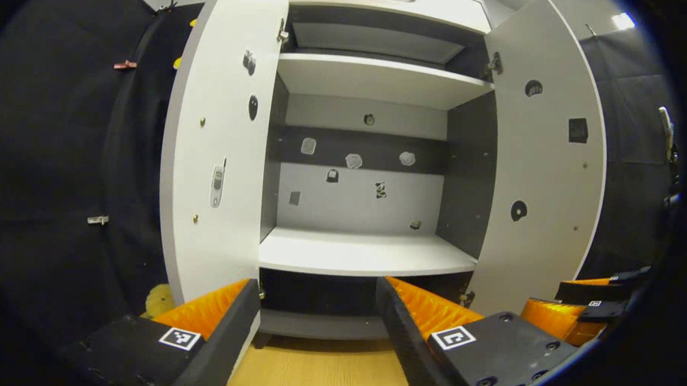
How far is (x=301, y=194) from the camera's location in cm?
69.9

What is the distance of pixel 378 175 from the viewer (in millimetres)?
707

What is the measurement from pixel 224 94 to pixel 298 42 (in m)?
0.53

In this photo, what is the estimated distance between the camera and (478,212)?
0.52 m

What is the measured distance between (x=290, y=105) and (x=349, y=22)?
324 millimetres

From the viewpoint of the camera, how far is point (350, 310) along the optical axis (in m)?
0.61

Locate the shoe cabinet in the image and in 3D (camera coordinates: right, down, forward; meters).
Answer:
[362, 121], at (0.059, -0.238, 0.678)

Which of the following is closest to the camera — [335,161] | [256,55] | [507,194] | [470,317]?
[470,317]

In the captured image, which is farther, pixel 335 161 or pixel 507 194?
pixel 335 161

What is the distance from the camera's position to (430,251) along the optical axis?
0.59 metres

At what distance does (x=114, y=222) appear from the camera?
64.8 cm

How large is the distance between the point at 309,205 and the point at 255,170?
0.36 metres

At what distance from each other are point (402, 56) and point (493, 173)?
491 mm

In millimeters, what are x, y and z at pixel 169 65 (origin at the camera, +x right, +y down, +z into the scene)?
(-670, -550, 630)

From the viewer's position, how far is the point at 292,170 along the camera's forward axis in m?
0.69

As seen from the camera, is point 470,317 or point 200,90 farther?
point 200,90

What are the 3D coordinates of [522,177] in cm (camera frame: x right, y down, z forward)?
(32.9, -2.0, 35.3)

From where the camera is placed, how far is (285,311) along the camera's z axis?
56.9 centimetres
